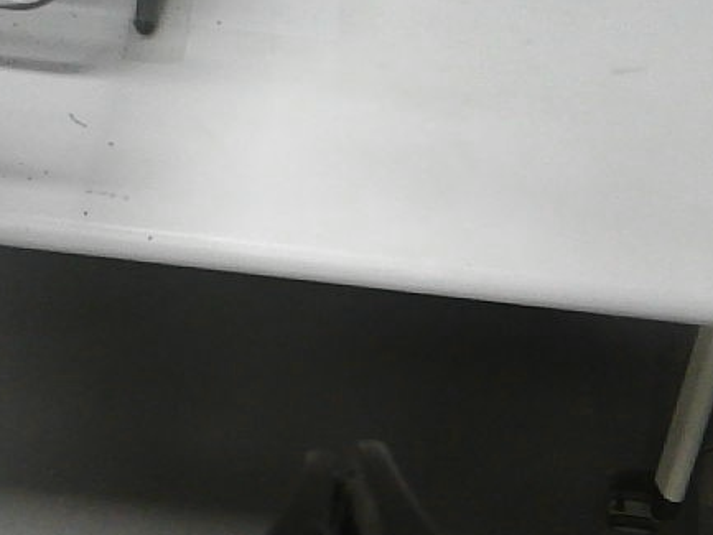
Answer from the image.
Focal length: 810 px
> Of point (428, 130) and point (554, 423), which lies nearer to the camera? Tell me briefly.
In the depth comparison of point (428, 130) and point (554, 423), the closer one is point (428, 130).
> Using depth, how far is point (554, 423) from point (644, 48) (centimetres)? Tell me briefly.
Going straight from point (554, 423) to point (644, 48) covers 75.6 centimeters.
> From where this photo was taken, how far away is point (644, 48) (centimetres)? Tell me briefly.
Point (644, 48) lies at roughly 42.7 centimeters from the camera.
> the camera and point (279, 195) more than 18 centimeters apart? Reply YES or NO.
YES
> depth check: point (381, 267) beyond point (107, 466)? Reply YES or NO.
NO
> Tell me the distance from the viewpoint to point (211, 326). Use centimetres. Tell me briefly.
The range from the camera to point (211, 326) is 112.1 centimeters.
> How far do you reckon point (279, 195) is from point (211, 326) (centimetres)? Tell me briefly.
Measured in 3D, the distance from point (279, 195) to point (211, 326) is 76.4 centimeters.
